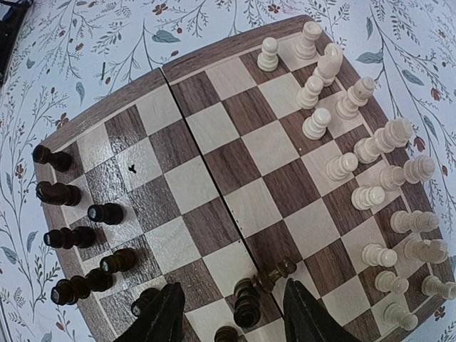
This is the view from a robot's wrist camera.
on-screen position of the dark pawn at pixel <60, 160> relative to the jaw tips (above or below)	Above.
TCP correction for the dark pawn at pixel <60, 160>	13.2cm left; 2.6cm up.
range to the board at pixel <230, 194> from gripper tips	7.3cm.
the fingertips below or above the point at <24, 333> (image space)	Above.
